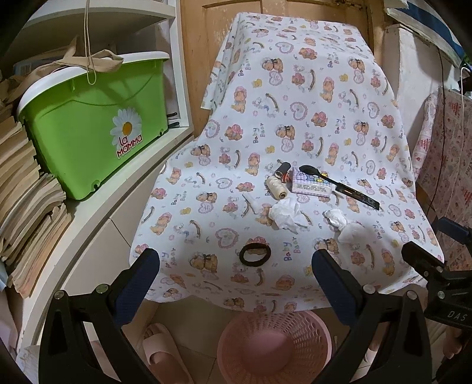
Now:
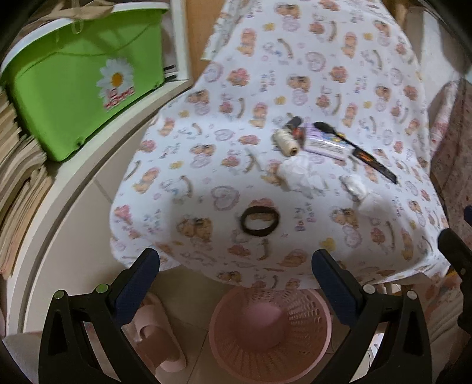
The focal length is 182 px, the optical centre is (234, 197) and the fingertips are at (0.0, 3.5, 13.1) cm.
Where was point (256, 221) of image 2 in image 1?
[252, 255]
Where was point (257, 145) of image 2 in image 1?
[252, 191]
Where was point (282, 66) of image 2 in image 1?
[270, 119]
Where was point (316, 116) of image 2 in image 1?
[302, 159]
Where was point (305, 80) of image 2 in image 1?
[291, 129]
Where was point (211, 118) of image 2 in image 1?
[213, 168]
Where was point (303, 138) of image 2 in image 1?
[291, 181]
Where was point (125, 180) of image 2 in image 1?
[142, 223]
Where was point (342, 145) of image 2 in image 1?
[325, 184]
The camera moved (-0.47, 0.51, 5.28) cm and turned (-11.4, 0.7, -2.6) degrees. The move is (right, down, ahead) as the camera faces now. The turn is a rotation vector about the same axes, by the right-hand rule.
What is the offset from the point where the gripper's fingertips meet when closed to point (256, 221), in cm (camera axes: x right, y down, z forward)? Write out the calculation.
In image 1: (252, 255)
Lens distortion: small
With the camera's turn undone = (252, 255) rotated by (11.4, -0.7, 2.6) degrees = (247, 218)
Disparity in x = 247 - 256 = -9 px, too small to triangulate
Depth ≈ 18.1 cm
Right of the camera = (x - centre x) * depth / focal length = (256 - 234) * 18.1 / 182 = 2.2 cm
Down from the camera = (y - centre y) * depth / focal length = (221 - 197) * 18.1 / 182 = 2.4 cm
Offset = (right, down, depth) - fingertips = (2.2, 2.4, 18.1) - (0.0, 3.5, 13.1) = (2.2, -1.1, 5.0) cm
Between the fingers? no
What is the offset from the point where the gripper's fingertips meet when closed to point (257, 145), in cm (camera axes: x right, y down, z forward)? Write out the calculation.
In image 1: (252, 191)
Lens distortion: too large to triangulate
Depth ≈ 26.3 cm
Right of the camera ≈ 3.4 cm
Down from the camera ≈ -7.7 cm
Offset = (right, down, depth) - fingertips = (3.4, -7.7, 26.3) - (0.0, 3.5, 13.1) = (3.4, -11.2, 13.2) cm
Between the fingers? no
